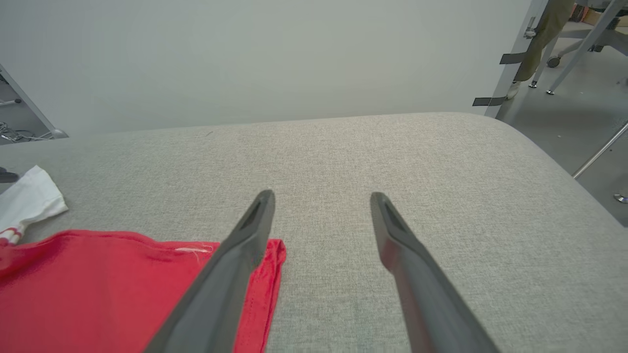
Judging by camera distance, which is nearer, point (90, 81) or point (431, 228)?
point (431, 228)

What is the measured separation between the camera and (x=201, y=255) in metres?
0.194

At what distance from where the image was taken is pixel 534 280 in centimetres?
17.4

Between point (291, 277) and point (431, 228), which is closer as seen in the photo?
point (291, 277)

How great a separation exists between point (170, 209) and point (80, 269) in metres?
0.084

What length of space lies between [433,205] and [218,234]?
0.203m

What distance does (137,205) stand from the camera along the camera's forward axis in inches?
9.79

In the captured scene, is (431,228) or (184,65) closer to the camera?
(431,228)

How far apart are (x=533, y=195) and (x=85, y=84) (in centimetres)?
89.6

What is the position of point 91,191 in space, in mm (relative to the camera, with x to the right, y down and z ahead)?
(-255, 20, 270)

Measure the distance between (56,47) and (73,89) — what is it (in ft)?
0.356

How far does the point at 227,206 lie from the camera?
241 mm

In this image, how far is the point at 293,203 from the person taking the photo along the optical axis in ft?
0.787

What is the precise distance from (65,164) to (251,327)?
1.192ft

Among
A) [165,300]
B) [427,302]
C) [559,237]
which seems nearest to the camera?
[427,302]

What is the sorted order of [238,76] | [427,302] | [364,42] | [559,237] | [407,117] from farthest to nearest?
1. [238,76]
2. [364,42]
3. [407,117]
4. [559,237]
5. [427,302]

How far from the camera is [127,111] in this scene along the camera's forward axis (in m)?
0.623

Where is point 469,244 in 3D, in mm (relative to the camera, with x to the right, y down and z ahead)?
(131, 58, 198)

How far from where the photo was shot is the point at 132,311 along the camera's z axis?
16.9 centimetres

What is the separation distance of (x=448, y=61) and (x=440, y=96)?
0.078 metres

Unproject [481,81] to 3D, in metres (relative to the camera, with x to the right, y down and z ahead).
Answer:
(0.362, -0.202, 0.506)

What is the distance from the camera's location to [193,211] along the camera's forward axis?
23.9 centimetres

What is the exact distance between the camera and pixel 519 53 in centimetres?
45.9
